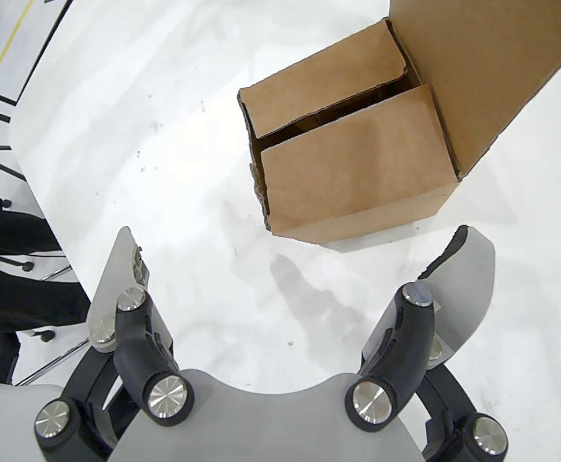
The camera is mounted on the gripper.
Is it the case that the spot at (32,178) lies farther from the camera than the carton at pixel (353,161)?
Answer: Yes.
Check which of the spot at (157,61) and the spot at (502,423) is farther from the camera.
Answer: The spot at (157,61).
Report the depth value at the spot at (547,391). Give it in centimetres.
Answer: 14.3cm.
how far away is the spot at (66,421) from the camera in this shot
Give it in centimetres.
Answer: 6.5cm.
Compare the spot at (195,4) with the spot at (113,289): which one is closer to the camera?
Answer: The spot at (113,289).
